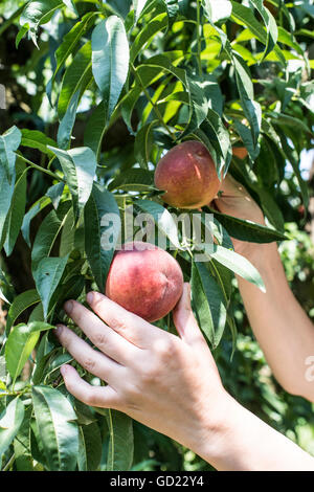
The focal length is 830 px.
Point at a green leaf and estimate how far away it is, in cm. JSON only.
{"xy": [101, 232], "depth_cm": 74.0}
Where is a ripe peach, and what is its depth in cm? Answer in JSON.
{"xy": [144, 281], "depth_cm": 75.5}
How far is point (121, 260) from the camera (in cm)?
76.1
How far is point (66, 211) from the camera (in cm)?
81.3
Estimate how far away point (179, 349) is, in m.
0.729
